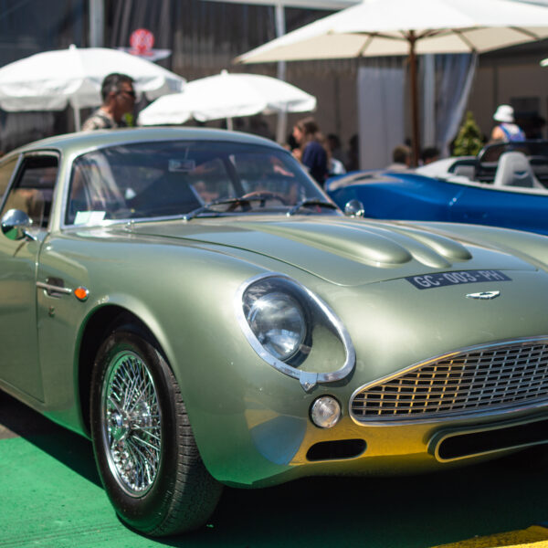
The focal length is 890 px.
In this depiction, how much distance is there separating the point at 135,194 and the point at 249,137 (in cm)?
87

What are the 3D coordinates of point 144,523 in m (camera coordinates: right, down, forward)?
(-0.40, 0.78, 2.79)

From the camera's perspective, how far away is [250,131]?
1369 cm

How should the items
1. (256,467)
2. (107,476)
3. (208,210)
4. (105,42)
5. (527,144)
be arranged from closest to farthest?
(256,467) → (107,476) → (208,210) → (527,144) → (105,42)

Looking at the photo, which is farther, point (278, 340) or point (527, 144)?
point (527, 144)

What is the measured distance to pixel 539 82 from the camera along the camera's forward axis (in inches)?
778

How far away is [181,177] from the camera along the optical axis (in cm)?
392

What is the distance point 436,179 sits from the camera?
574 centimetres

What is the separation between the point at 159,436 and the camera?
274cm

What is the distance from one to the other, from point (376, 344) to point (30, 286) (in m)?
1.53

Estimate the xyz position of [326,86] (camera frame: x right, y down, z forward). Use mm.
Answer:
(936, -3347, 15945)

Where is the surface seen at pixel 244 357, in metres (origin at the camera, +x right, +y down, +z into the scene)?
(-0.08, 0.23, 2.47)

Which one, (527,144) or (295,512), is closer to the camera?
(295,512)

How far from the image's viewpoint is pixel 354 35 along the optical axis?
9.65 meters

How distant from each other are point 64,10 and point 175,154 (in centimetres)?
934

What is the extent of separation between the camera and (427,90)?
54.4 ft

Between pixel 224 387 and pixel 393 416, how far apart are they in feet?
1.58

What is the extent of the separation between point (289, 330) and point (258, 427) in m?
0.29

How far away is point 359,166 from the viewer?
51.8 feet

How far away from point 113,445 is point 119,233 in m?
0.85

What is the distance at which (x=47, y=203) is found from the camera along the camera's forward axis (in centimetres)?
397

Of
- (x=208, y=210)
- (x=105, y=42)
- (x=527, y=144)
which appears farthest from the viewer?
(x=105, y=42)

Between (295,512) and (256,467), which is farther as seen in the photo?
(295,512)
